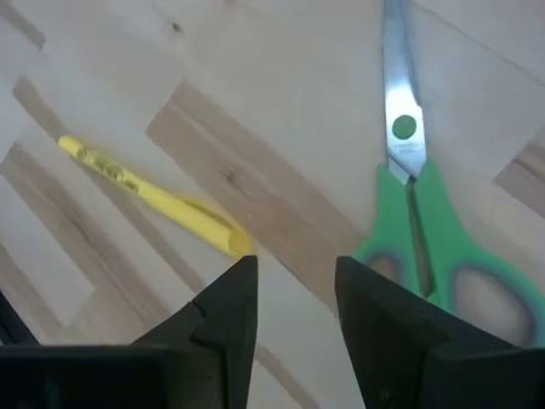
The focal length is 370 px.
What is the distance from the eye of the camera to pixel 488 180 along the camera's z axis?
162 mm

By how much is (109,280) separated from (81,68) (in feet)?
0.43

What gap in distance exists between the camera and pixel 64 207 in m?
0.22

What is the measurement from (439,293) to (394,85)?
0.313 ft

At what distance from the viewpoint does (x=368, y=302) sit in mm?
81

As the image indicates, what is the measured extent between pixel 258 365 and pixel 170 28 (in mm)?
189

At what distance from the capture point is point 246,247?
18.5cm

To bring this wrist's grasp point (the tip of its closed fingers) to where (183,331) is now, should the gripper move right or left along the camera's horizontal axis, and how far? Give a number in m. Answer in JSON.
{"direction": "left", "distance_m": 0.022}

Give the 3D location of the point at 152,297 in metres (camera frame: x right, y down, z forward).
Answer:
(-0.066, 0.051, 0.202)

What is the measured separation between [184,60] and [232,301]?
169 millimetres

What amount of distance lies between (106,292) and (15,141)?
0.12 m

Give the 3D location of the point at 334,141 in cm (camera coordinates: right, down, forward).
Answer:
(3.0, -3.1, 18.1)

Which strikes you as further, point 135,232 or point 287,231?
point 135,232

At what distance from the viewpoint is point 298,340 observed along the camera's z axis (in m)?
0.18

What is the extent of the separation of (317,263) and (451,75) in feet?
0.34

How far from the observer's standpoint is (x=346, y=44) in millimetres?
182

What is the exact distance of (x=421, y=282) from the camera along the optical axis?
162 millimetres

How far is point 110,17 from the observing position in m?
0.22

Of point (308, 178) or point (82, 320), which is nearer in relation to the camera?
point (308, 178)

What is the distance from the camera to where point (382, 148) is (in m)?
0.17

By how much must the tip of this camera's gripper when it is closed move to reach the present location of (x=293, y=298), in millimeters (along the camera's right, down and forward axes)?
(3, 27, 72)

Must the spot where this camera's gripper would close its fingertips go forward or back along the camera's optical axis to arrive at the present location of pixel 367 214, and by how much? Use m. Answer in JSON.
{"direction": "forward", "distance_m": 0.065}

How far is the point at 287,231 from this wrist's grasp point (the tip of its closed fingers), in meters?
0.07

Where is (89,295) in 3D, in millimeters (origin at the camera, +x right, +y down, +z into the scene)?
(-108, 54, 213)

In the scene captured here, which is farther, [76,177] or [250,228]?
[76,177]
